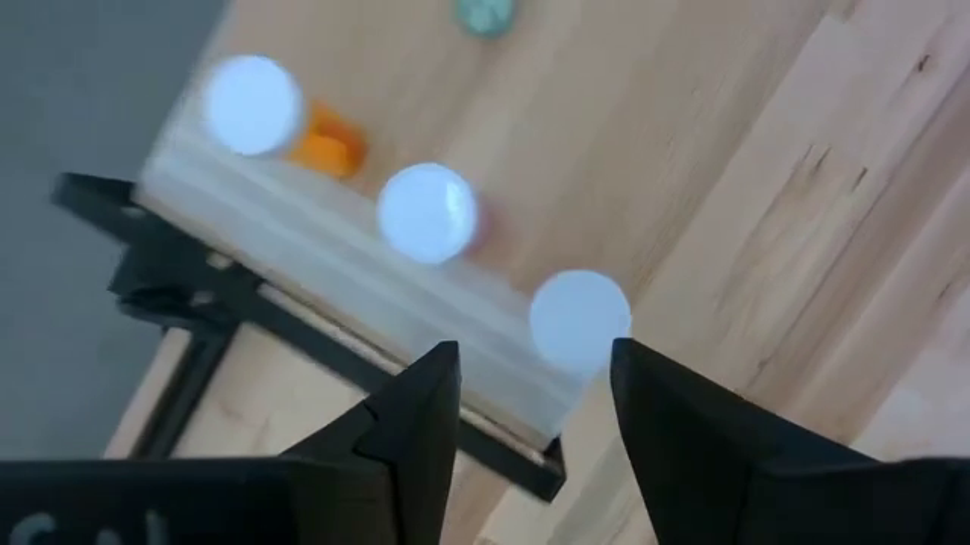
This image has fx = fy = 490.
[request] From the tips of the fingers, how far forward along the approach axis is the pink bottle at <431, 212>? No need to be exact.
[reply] Approx. 3 centimetres.
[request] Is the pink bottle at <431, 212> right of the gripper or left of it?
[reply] Left.
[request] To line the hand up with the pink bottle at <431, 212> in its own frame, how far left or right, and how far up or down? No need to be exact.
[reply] 3 centimetres to the left / 3 centimetres up.
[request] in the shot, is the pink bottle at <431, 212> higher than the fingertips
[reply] Yes.
